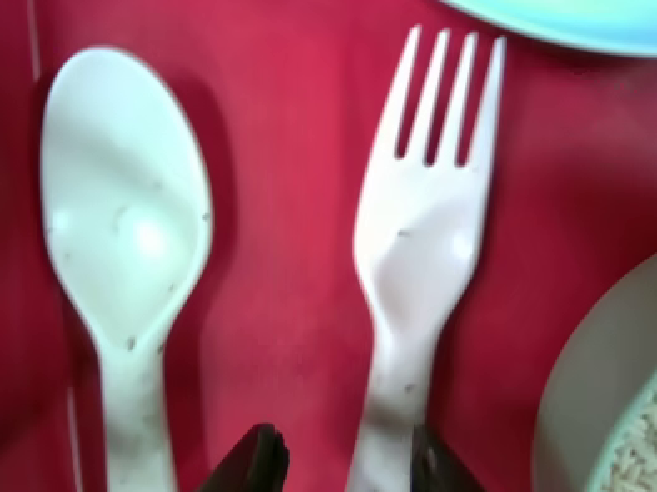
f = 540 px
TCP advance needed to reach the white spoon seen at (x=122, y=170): 30 mm.
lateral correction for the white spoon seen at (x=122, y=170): Left.
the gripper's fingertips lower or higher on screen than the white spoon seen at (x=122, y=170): Lower.
